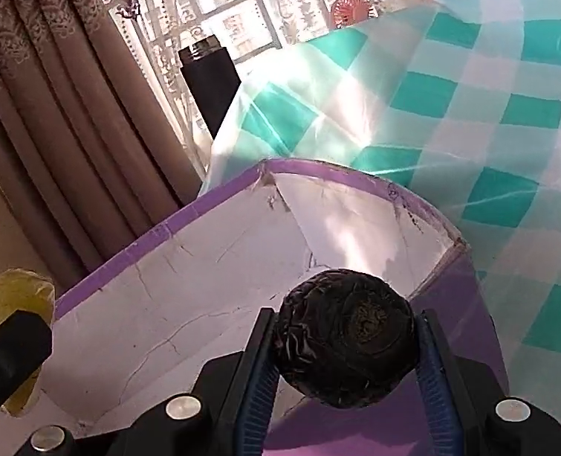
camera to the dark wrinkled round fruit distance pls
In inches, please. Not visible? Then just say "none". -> 4.2
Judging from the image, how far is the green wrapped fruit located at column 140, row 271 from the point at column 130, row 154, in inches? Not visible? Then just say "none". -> none
